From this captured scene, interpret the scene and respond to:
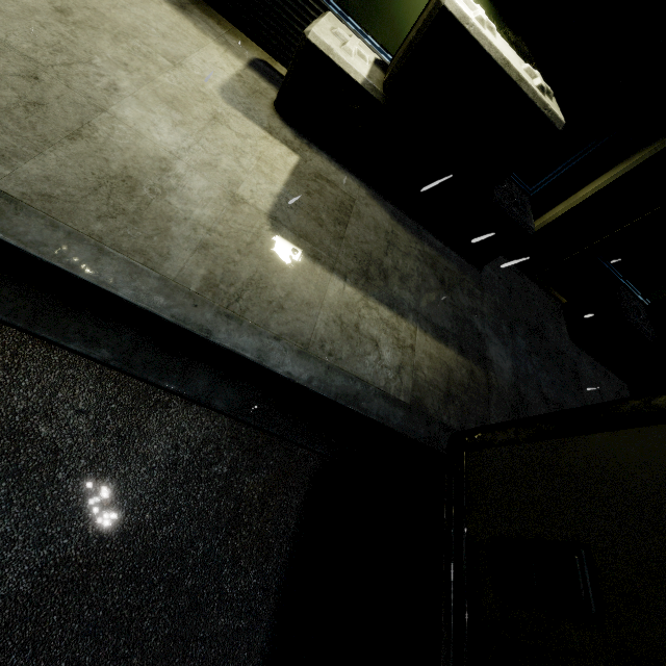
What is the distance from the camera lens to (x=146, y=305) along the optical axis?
243 centimetres

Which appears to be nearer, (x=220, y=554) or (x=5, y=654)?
(x=5, y=654)

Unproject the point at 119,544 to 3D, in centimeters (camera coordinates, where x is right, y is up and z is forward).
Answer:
(-131, -130, 204)

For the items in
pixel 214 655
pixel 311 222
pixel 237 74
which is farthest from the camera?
pixel 237 74

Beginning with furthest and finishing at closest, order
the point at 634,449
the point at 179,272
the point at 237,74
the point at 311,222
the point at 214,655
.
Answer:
the point at 237,74 → the point at 311,222 → the point at 179,272 → the point at 214,655 → the point at 634,449

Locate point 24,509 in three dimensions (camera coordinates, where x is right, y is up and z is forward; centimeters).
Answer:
(-175, -100, 189)

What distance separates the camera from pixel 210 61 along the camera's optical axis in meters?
4.07

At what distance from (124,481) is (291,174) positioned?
3509 mm

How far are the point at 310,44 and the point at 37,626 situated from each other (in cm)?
528

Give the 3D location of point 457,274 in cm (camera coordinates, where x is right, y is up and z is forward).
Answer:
(191, 90, 512)

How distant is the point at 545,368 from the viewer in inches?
211

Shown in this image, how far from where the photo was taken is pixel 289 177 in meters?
3.95

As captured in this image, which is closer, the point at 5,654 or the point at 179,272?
the point at 5,654

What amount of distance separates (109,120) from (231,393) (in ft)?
8.72

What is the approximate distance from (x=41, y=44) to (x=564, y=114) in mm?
6177

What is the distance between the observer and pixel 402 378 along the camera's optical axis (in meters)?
3.55

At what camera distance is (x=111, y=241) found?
99.0 inches

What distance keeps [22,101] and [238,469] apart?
333 centimetres

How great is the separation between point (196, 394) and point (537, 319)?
586 cm

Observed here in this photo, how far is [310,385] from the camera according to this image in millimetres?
2885

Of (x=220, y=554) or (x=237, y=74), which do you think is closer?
(x=220, y=554)

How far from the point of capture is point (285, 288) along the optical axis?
3.21 meters

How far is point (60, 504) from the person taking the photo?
198 cm
